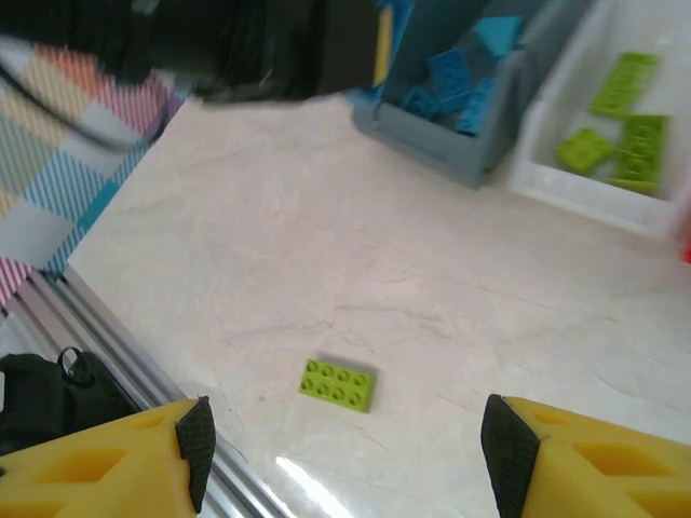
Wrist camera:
When the white bin near x=637, y=26 and the green brick near x=327, y=382 are compared, the object closer to the robot's fingertips is the green brick.
Measured along the camera's axes, the move that sends the small blue brick near x=449, y=70 to where the white bin near x=637, y=26 is comes to 0.14 metres to the right, 0.00 metres up and 0.08 metres back.
